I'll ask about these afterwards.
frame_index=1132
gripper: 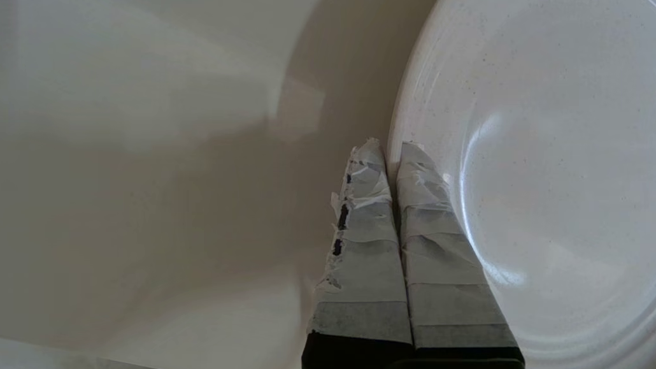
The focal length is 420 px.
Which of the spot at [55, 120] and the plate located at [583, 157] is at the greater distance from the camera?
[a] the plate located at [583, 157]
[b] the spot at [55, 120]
a
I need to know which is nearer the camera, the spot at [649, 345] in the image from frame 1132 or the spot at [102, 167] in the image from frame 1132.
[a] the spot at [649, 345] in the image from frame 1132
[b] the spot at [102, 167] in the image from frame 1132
b
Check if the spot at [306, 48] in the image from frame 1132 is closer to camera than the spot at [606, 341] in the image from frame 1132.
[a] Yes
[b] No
a
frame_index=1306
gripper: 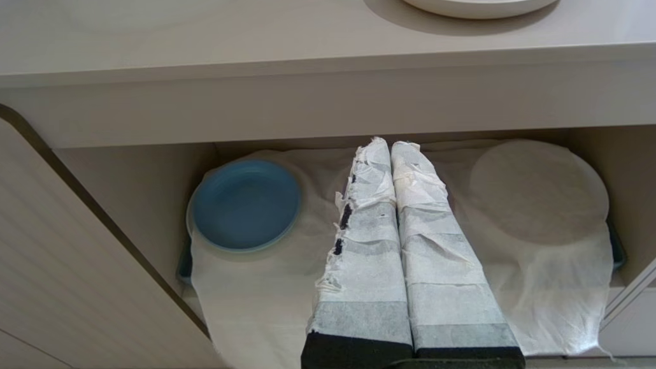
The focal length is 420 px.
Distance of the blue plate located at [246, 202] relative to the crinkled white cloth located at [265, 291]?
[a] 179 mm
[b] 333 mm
a
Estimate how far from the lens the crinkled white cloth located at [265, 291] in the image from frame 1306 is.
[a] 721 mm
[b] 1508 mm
a
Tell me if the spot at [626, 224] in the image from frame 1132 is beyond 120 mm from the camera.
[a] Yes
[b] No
a
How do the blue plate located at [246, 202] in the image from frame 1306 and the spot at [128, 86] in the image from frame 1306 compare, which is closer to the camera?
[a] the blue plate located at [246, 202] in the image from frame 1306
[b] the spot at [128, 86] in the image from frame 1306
b
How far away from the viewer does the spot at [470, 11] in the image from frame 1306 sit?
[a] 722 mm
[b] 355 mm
b
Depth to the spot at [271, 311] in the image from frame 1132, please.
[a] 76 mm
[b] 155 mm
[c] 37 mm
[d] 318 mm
b
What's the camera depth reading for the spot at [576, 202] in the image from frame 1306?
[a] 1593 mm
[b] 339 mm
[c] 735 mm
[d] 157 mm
c
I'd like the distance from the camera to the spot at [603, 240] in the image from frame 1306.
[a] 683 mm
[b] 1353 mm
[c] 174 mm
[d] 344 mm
a
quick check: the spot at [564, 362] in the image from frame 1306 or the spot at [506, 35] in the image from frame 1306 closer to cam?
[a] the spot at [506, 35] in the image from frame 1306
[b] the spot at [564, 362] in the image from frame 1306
a
